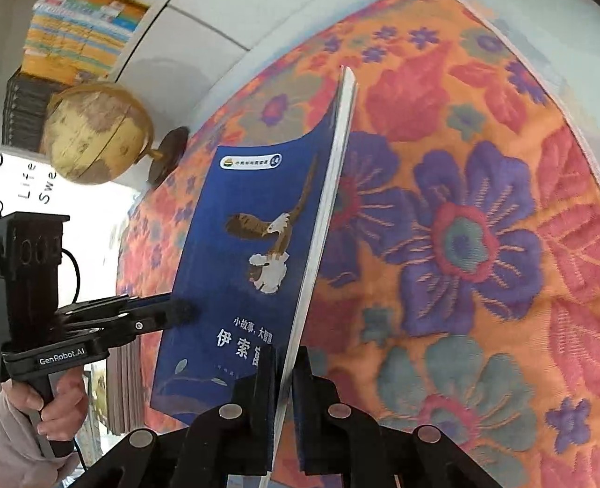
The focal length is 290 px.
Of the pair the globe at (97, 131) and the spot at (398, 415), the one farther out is the globe at (97, 131).
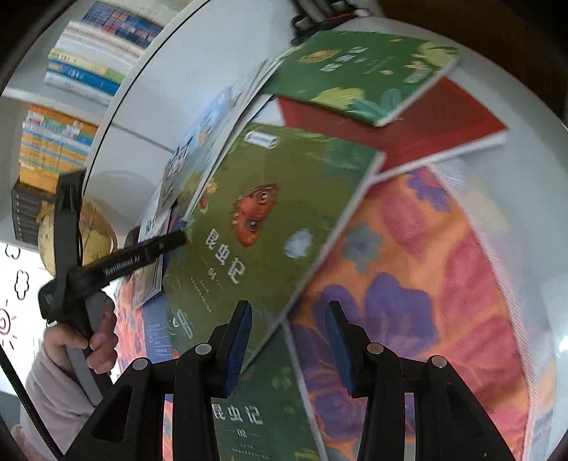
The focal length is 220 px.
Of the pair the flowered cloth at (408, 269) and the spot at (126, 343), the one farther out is the spot at (126, 343).
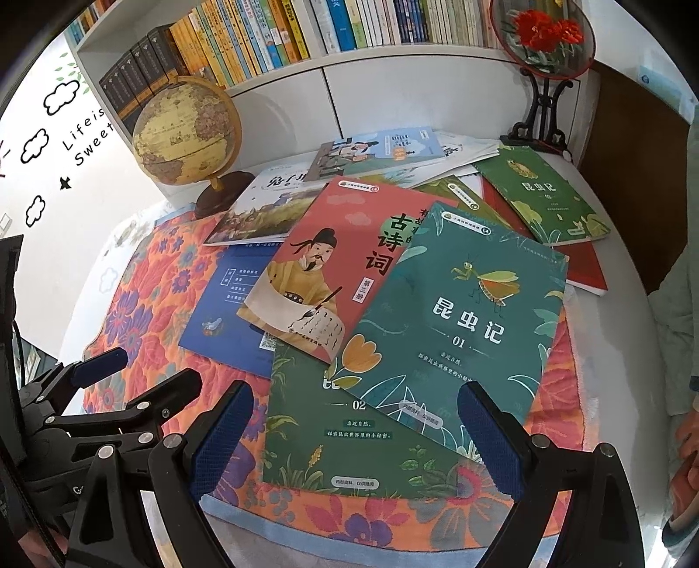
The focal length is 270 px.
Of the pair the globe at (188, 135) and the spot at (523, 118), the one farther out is the spot at (523, 118).
